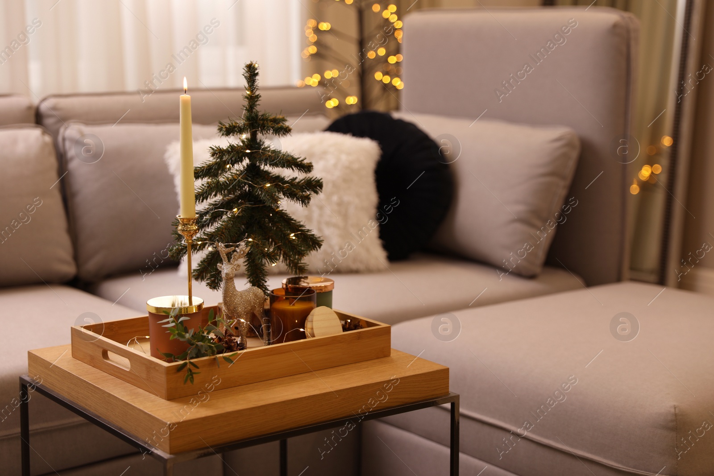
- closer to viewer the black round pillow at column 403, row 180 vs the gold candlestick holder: The gold candlestick holder
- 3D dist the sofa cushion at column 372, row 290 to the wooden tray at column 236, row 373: 2 ft
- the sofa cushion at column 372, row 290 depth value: 6 ft
